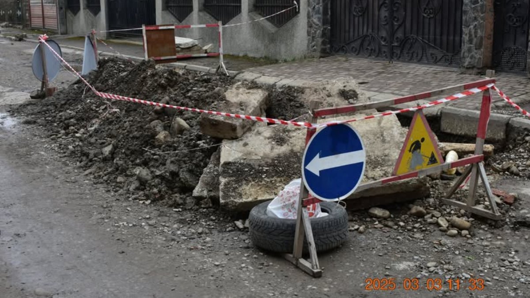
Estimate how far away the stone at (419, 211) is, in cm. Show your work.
Edges: (410, 209), (426, 213)
True size: about 17.1 cm
Apparent size = sqrt((426 - 410)^2 + (213 - 209)^2) = 16 px
Focal length: about 660 px
Distance = focal length * true size / apparent size = 660 * 17.1 / 16 = 705.4 cm
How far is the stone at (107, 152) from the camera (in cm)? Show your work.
Edges: (107, 145), (107, 159)
True size: about 18.6 cm
Apparent size = 159 - 145 = 14 px
Distance = focal length * true size / apparent size = 660 * 18.6 / 14 = 876.9 cm
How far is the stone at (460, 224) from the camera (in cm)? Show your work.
Edges: (449, 219), (470, 228)
True size: about 21.6 cm
Apparent size = sqrt((470 - 449)^2 + (228 - 219)^2) = 23 px
Distance = focal length * true size / apparent size = 660 * 21.6 / 23 = 619.8 cm
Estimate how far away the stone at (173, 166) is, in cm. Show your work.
Edges: (172, 158), (172, 174)
True size: about 19.0 cm
Apparent size = 174 - 158 = 16 px
Distance = focal length * true size / apparent size = 660 * 19.0 / 16 = 783.8 cm
